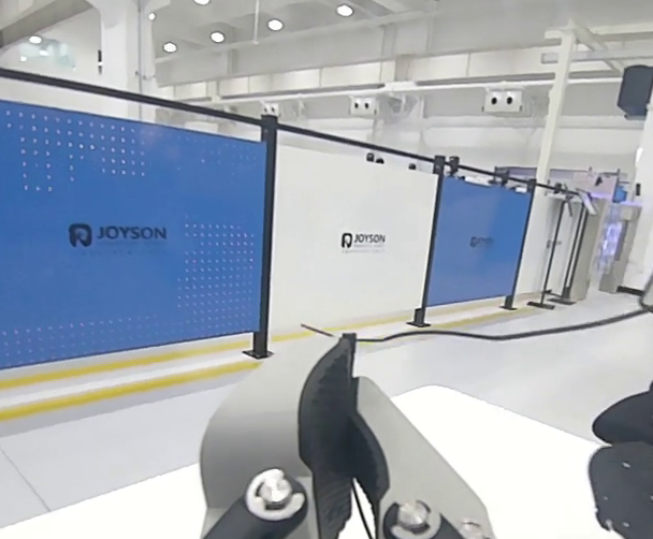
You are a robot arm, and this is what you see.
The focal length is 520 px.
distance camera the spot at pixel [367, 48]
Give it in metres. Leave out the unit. 5.958
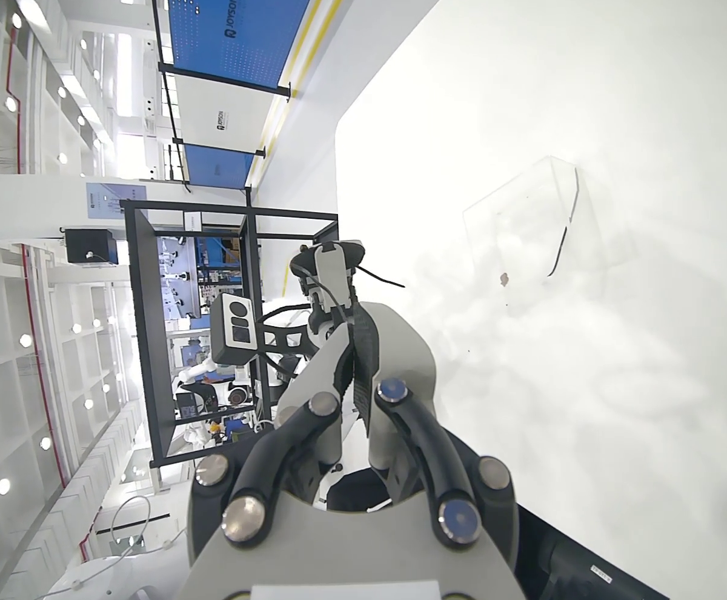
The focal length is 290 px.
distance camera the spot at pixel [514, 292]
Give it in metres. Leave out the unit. 0.300
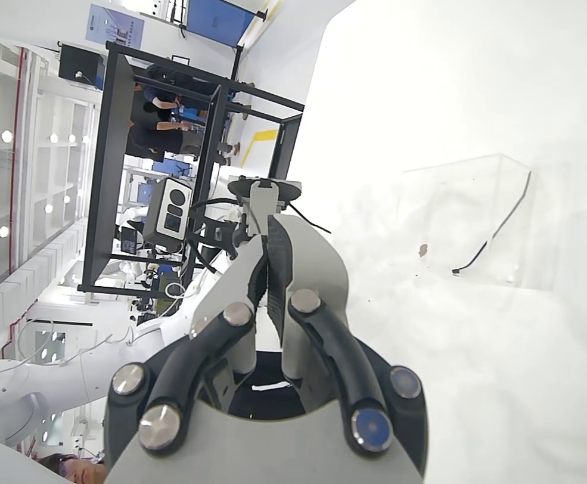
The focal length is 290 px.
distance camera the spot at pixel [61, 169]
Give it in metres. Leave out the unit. 4.323
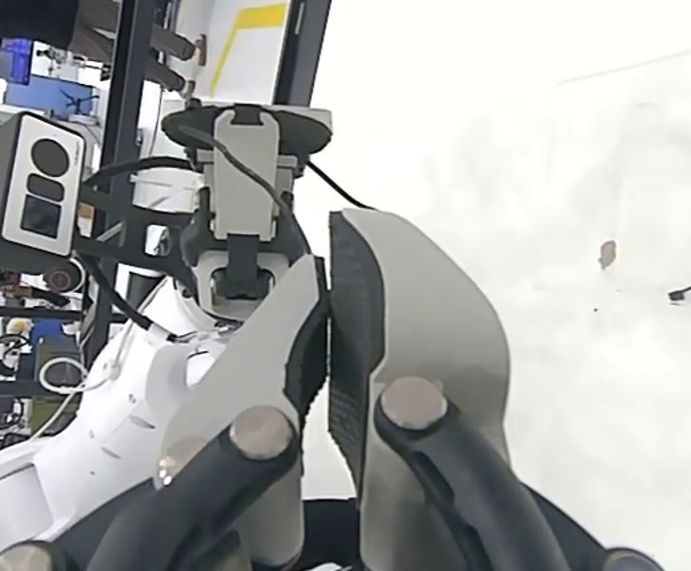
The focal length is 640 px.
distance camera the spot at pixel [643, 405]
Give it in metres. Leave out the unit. 0.282
